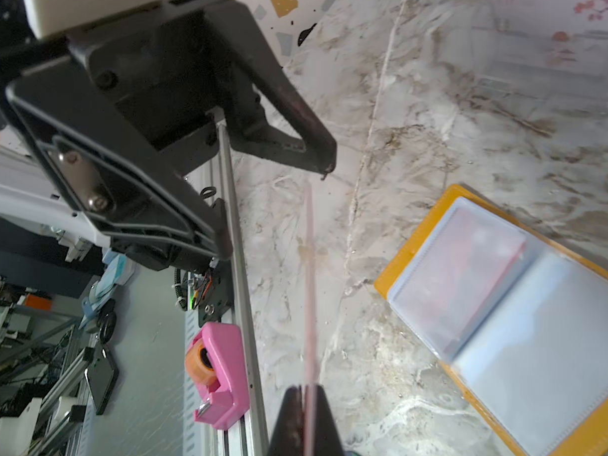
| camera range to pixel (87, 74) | 0.114 meters |
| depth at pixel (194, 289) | 0.518 meters |
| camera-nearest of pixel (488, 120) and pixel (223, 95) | pixel (223, 95) |
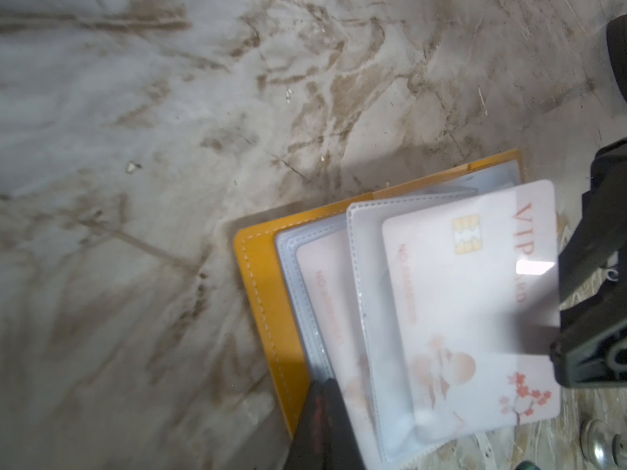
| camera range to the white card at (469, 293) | 0.085 meters |
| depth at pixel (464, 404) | 0.089 meters |
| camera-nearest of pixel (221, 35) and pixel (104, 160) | pixel (104, 160) |
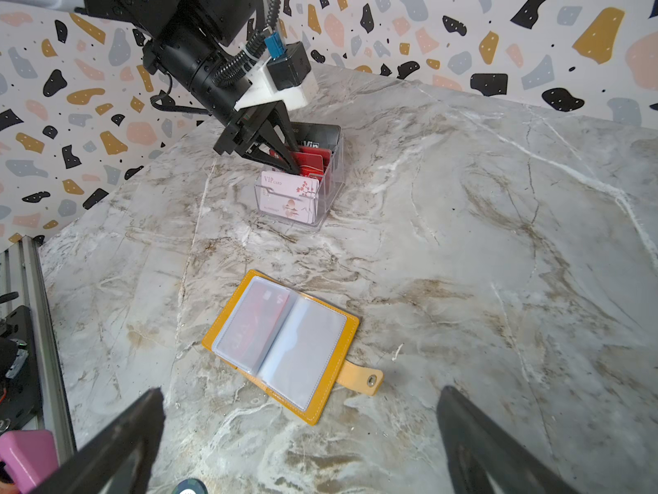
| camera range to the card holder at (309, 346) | 0.287 meters |
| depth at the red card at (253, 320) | 0.310 meters |
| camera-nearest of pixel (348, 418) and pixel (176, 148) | pixel (348, 418) |
